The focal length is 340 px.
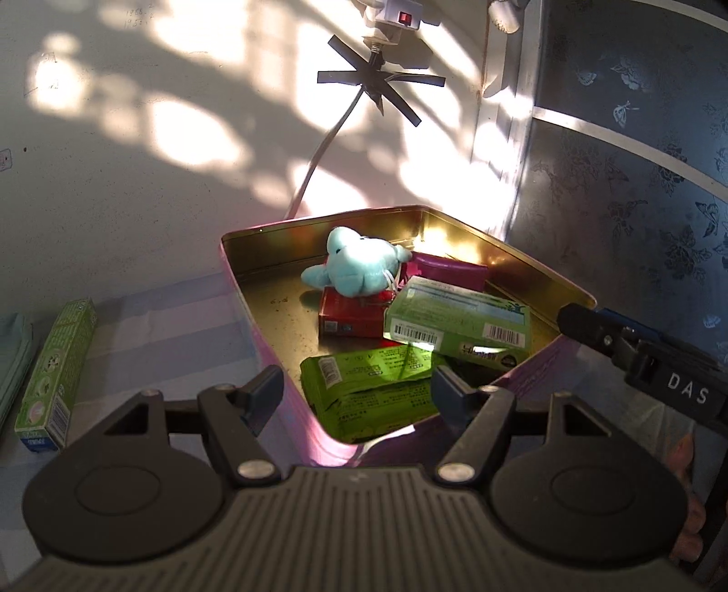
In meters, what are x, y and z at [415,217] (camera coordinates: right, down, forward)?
(0.089, -0.115, 0.499)

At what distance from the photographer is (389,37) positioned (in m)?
0.359

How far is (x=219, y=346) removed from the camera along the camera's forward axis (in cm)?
30.9

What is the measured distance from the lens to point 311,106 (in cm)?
39.8

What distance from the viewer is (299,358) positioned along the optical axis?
304 millimetres

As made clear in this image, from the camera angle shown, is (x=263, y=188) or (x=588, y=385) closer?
(x=588, y=385)

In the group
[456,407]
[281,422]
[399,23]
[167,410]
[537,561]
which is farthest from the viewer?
[399,23]

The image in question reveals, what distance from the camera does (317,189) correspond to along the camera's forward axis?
46.9 centimetres

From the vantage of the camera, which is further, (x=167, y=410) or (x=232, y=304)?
(x=232, y=304)

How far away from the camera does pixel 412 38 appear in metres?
0.408

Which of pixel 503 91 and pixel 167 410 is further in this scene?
pixel 503 91

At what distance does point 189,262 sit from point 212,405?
0.383 metres

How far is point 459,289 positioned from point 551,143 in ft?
1.357

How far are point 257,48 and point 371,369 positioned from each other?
37.9cm

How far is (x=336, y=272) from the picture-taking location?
1.065 feet

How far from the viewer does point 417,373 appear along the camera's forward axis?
0.255 metres

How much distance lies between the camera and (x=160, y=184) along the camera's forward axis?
34.5 centimetres

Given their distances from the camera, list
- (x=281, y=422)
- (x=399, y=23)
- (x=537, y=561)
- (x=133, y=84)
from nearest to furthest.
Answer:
1. (x=537, y=561)
2. (x=281, y=422)
3. (x=133, y=84)
4. (x=399, y=23)

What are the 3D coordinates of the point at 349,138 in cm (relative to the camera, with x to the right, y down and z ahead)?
(-0.9, -22.3, 45.3)

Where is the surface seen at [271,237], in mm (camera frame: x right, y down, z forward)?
(-104, -69, 406)

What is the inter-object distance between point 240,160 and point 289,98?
3.99 inches

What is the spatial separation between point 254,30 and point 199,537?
1.473ft

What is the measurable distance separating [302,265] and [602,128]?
0.534m
